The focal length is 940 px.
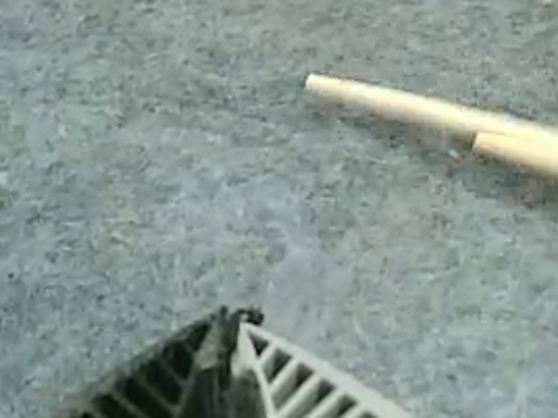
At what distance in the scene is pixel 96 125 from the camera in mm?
231

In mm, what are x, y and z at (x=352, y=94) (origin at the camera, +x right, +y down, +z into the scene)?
(18, -28, 227)

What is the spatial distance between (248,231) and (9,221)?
2.24 inches

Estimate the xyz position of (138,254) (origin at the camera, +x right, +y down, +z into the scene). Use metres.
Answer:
(-0.032, 0.010, 0.212)

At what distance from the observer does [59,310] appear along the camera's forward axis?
20.7cm

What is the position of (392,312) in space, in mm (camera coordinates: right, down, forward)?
(24, 22, 200)

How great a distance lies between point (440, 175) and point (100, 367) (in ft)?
0.28

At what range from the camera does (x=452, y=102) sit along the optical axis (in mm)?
225

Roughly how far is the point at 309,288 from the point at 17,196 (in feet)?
0.24

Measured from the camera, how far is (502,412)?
0.615ft

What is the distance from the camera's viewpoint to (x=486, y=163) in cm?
21.6

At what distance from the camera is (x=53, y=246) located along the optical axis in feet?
0.71

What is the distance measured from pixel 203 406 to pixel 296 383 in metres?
0.01

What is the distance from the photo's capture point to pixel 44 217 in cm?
21.9

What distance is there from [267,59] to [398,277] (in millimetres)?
68

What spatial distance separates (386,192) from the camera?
0.21 metres

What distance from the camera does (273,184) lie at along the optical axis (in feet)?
0.71

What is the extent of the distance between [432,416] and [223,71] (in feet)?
0.33
